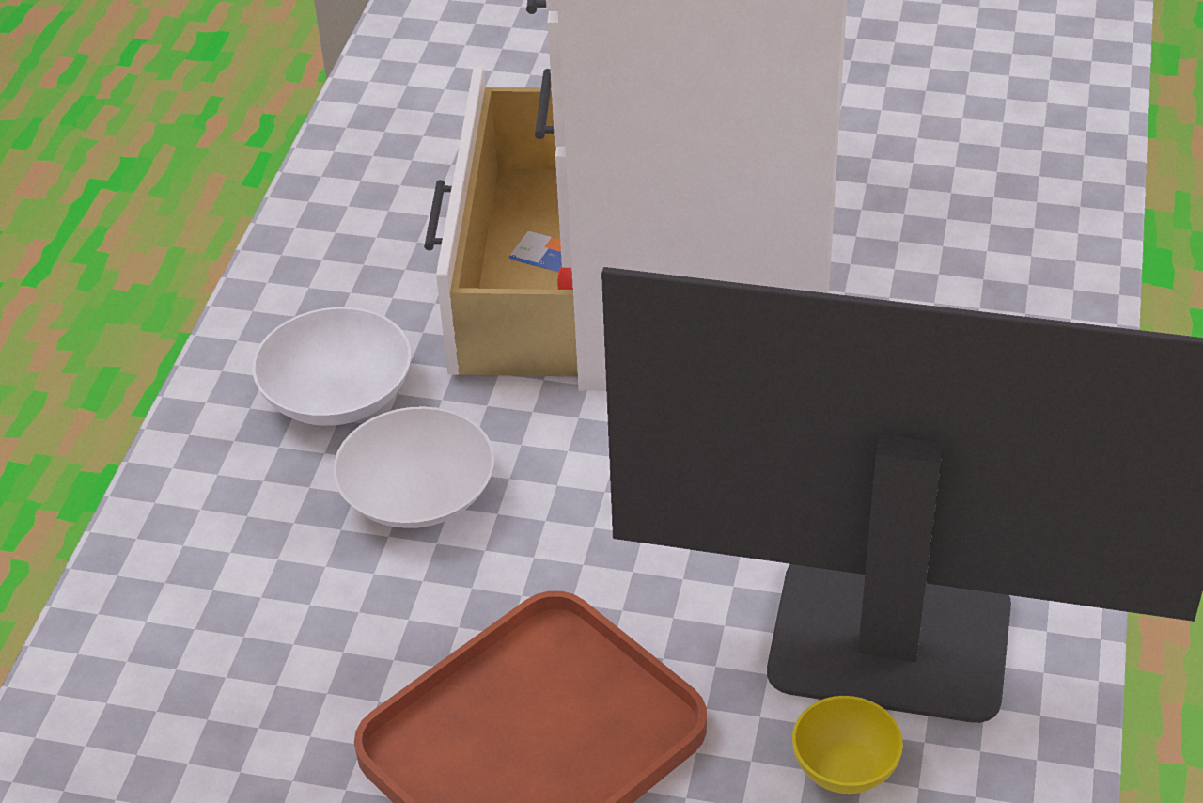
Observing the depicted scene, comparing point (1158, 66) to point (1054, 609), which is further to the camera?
point (1158, 66)

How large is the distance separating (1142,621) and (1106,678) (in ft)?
4.149

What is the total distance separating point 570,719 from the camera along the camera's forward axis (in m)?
1.878

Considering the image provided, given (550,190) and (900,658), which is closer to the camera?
(900,658)

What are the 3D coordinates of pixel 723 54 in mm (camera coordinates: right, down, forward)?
(114, -324, 1884)

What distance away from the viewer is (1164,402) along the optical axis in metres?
1.651

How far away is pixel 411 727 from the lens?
1.878 metres

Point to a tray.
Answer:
(535, 716)

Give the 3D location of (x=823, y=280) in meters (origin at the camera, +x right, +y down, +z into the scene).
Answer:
(0.228, -0.124, 2.070)

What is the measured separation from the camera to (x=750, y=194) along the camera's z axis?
1997 mm

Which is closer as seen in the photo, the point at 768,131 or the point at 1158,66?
the point at 768,131

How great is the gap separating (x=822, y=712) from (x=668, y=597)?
216mm

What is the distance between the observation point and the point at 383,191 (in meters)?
2.462

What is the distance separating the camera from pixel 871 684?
1.887m

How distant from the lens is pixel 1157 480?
1.712 meters

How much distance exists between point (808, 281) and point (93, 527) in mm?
778

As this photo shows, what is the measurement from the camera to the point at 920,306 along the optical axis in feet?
5.388

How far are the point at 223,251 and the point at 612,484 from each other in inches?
83.33
